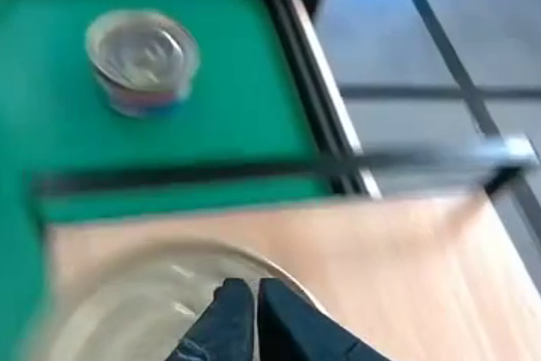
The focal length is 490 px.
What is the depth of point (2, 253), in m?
0.334
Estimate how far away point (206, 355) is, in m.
0.070
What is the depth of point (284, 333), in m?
0.080
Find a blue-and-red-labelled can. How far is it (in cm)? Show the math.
Position in the image: (144, 50)
Edges: (92, 63), (198, 63)
Size in pixels = 198 - 92 = 106 px
Real size: about 8.2 cm
Depth = focal length * real size / size in pixels = 490 * 8.2 / 106 = 37.9 cm
